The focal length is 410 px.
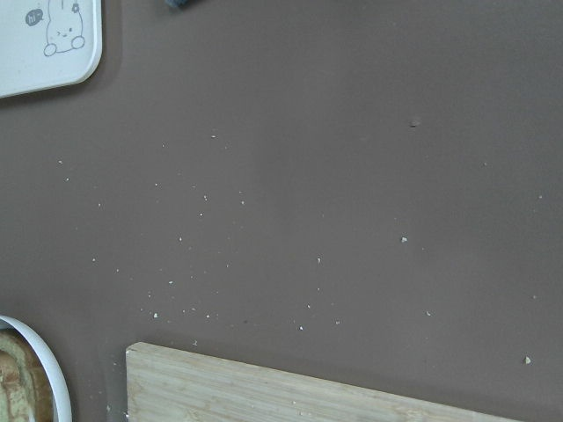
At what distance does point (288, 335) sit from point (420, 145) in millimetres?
169

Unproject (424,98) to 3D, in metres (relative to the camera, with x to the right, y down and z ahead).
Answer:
(0.091, -0.071, 0.262)

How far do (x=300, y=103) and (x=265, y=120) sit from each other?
0.031 meters

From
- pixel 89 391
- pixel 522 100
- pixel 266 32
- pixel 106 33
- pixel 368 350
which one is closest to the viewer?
pixel 522 100

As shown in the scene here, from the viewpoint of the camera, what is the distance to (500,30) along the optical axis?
24.1cm

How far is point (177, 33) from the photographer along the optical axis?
0.344 metres

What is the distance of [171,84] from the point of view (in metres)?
0.349

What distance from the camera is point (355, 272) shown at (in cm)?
28.7

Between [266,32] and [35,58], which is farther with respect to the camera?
[35,58]

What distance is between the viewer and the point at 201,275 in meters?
0.345

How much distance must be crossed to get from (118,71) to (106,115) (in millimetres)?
42

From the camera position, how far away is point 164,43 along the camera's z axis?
1.148ft

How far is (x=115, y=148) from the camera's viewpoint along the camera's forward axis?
380 mm

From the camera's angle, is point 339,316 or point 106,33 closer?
point 339,316

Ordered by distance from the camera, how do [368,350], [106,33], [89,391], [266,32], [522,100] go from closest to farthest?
1. [522,100]
2. [368,350]
3. [266,32]
4. [106,33]
5. [89,391]

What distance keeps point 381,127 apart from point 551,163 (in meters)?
0.101

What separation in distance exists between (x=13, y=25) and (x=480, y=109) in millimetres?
471

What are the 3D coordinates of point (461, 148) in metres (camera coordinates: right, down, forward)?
(0.112, -0.038, 0.254)

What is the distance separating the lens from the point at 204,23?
331 millimetres

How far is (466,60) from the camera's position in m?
0.250

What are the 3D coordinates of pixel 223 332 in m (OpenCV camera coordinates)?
(-0.049, 0.102, 0.337)

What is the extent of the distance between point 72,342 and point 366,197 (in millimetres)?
342

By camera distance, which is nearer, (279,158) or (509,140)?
(509,140)
